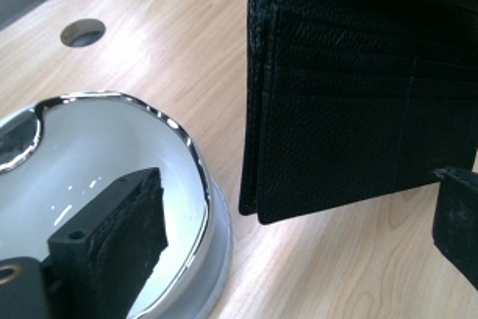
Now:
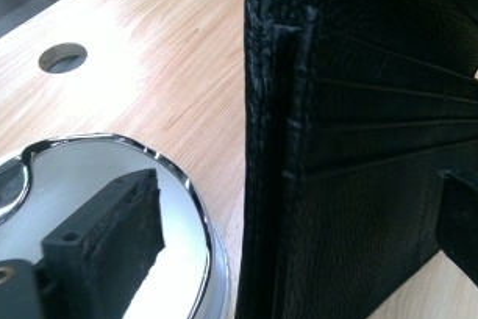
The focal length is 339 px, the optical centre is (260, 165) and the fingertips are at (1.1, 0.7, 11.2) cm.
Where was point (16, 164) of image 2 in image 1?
[31, 117]
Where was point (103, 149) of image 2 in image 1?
[113, 108]
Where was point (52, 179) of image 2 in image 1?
[65, 132]
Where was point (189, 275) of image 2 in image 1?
[189, 229]
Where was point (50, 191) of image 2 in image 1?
[64, 143]
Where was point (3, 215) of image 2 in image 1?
[18, 160]
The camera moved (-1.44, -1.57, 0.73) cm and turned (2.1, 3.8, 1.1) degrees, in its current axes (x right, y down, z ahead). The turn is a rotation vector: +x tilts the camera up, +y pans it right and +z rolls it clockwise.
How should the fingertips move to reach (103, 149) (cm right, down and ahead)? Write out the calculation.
Match in image 1: (113, 108)
Lens distortion: small
Corrected for the turn = (113, 108) rotated by (-2.1, -3.8, -1.1) degrees = (85, 122)
Disparity in y = 122 - 149 = -27 px
Pixels from centre = 122 - 165 = -43 px
Depth = (focal length * move down - pixels from centre * move ahead) / disparity = (339 * (-1.57) - (-43) * 0.73) / (-27) = (-532.23 - (-31.39)) / (-27) = -500.84 / (-27) = 18.5 cm
Right of the camera = (x - centre x) * depth / focal length = (103 - 260) * 18.5 / 339 = -8.6 cm
Down from the camera = (y - centre y) * depth / focal length = (149 - 165) * 18.5 / 339 = -0.9 cm
Offset = (right, down, depth) - fingertips = (-8.6, -0.9, 18.5) - (1.1, 0.7, 11.2) = (-9.7, -1.6, 7.3) cm
Between the fingers? no
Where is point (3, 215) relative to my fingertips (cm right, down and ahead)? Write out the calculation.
Match in image 1: (18, 160)
Lens distortion: small
Corrected for the turn = (18, 160) rotated by (-2.1, -3.8, -1.1) degrees = (-18, 178)
Disparity in y = 178 - 215 = -37 px
Pixels from centre = 178 - 165 = 13 px
Depth = (focal length * move down - pixels from centre * move ahead) / disparity = (339 * (-1.57) - 13 * 0.73) / (-37) = (-532.23 - 9.49) / (-37) = -541.72 / (-37) = 14.6 cm
Right of the camera = (x - centre x) * depth / focal length = (3 - 260) * 14.6 / 339 = -11.1 cm
Down from the camera = (y - centre y) * depth / focal length = (215 - 165) * 14.6 / 339 = 2.2 cm
Offset = (right, down, depth) - fingertips = (-11.1, 2.2, 14.6) - (1.1, 0.7, 11.2) = (-12.2, 1.5, 3.4) cm
Between the fingers? no
